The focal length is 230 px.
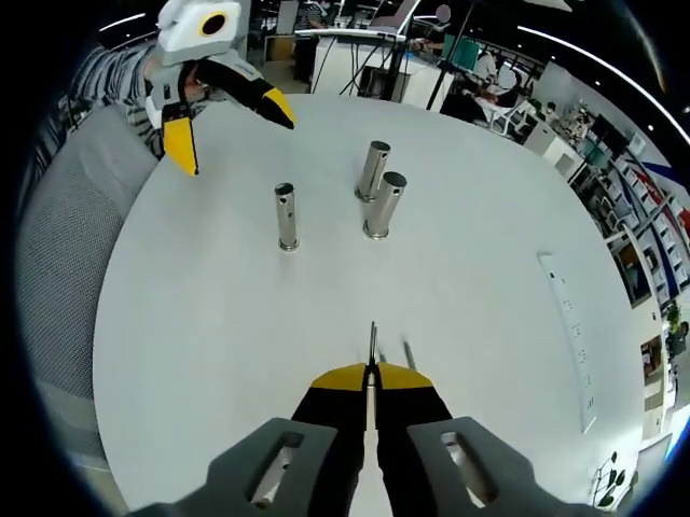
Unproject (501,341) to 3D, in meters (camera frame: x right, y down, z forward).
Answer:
(0.143, 0.079, 0.187)

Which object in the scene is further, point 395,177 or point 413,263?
point 413,263

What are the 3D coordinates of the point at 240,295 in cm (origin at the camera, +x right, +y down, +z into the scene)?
(-9.5, 2.6, 16.5)

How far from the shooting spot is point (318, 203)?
0.230 metres

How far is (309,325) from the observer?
16.6 centimetres

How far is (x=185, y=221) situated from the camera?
0.615ft

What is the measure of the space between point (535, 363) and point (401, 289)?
0.600 ft

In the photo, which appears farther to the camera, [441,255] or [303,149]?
[303,149]

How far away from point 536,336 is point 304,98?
0.578m

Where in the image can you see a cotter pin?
(373,343)

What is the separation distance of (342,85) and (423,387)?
2151mm

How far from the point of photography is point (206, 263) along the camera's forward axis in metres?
0.171

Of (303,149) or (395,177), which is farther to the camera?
(303,149)

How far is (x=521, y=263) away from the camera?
25.1 centimetres

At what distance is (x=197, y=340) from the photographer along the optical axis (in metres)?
0.138

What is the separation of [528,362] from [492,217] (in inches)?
8.02

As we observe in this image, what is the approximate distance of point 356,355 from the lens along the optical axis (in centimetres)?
16.1

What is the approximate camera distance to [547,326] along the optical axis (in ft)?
0.681
